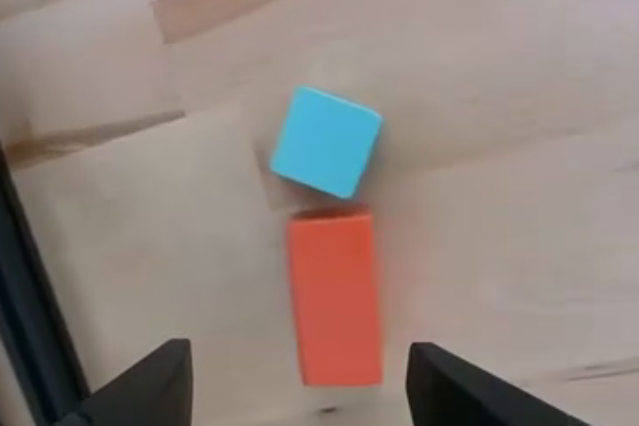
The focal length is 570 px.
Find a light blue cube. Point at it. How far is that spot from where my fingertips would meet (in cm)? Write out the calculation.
Where the fingertips would meet: at (314, 369), depth ≈ 11.0 cm
Light blue cube: at (323, 144), depth ≈ 18.4 cm
Ahead = object depth − fingertip depth = 18.4 − 11.0 = 7.4 cm
Right of the fingertips ≈ 1.0 cm
Down from the fingertips ≈ -6.0 cm
Total distance = √(ahead² + right² + down²) = √(7.4² + 1.0² + (-6.0)²) = 9.6 cm
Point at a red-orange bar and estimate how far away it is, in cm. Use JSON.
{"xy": [336, 297], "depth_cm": 19.8}
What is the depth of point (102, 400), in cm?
7.9
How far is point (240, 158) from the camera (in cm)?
22.3
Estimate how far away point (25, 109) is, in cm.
23.5
